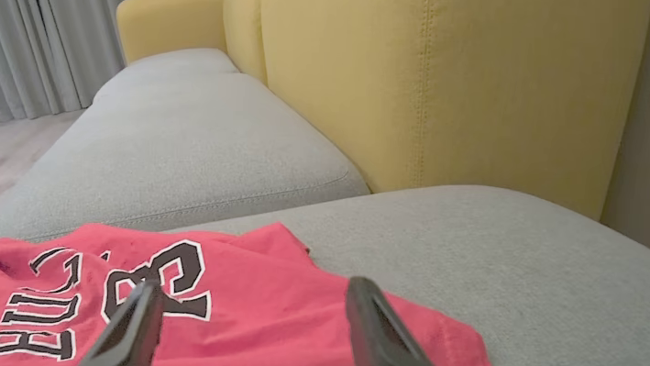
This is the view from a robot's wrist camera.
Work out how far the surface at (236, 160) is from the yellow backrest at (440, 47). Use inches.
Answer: They're about 11.4 in apart.
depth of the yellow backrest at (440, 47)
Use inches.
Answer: Approximately 22.1 in.
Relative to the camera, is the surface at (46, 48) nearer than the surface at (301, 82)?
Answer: no
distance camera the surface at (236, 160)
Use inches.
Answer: Approximately 25.5 in.
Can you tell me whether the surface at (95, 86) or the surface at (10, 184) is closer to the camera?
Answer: The surface at (10, 184) is closer to the camera.
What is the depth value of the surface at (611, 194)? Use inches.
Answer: Close to 27.4 in.
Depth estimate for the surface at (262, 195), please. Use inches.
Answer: About 23.3 in from the camera.
